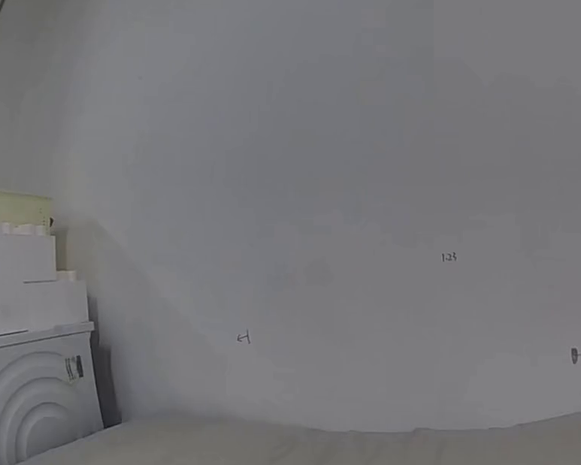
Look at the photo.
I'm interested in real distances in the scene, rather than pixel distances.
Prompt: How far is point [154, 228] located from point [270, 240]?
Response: Approximately 47.6 cm

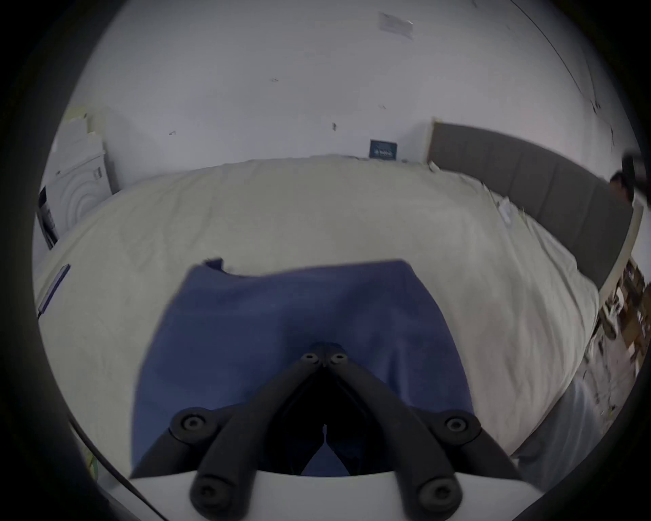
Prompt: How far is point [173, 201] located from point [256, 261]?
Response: Approximately 37.7 cm

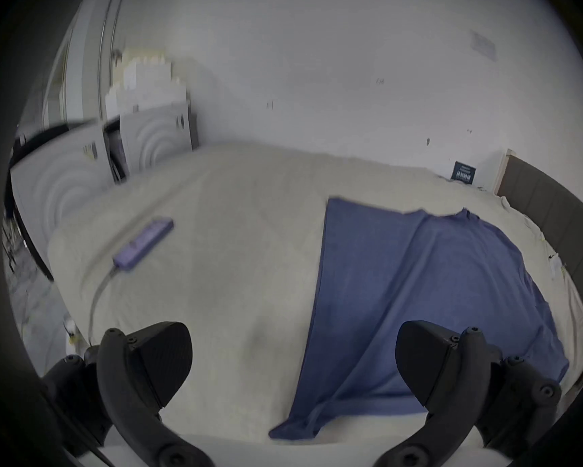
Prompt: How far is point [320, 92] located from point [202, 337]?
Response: Approximately 119.5 cm

